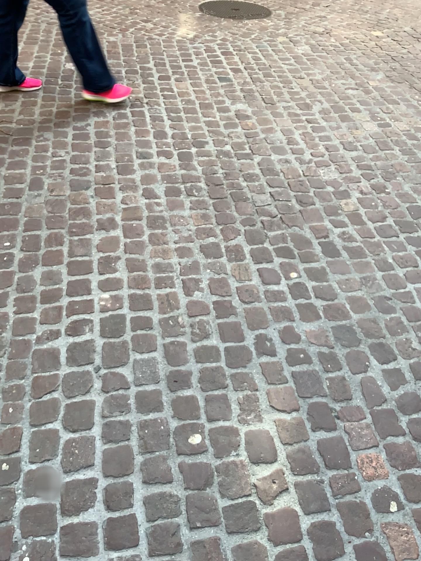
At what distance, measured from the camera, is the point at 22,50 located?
131 inches

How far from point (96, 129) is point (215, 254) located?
115 centimetres

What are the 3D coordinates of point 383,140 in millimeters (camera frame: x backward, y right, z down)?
(-2807, 1032, -831)

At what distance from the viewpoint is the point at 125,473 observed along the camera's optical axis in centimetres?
135

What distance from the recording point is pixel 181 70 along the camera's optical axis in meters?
3.33

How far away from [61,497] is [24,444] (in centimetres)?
21

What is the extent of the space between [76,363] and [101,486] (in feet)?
1.40

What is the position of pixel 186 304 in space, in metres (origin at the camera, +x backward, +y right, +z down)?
(-1.80, -0.10, 0.10)

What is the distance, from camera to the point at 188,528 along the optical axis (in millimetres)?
1260

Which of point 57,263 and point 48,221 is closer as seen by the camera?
point 57,263

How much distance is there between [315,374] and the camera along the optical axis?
162 centimetres

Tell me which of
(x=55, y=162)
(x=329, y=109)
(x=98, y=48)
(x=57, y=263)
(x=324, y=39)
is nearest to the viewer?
(x=57, y=263)

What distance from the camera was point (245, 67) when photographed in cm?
345

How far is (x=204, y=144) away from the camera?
2.61 metres

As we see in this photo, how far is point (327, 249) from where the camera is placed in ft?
6.82

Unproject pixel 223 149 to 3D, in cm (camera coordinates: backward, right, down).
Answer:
(-259, 7, -72)

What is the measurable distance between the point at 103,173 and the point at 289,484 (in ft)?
5.47

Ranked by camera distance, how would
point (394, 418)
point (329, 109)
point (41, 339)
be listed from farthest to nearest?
point (329, 109), point (41, 339), point (394, 418)

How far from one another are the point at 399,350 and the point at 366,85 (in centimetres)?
238

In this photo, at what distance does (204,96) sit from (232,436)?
2.32m

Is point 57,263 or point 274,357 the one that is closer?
point 274,357

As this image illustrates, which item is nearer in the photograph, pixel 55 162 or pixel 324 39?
pixel 55 162

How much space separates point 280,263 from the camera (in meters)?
2.00
